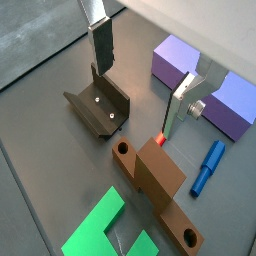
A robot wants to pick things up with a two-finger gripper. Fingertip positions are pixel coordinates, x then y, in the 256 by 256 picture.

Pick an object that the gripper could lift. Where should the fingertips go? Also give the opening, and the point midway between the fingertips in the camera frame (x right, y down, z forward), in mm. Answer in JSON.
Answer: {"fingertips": [[196, 159], [217, 179]], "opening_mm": 45, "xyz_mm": [157, 60, 299]}

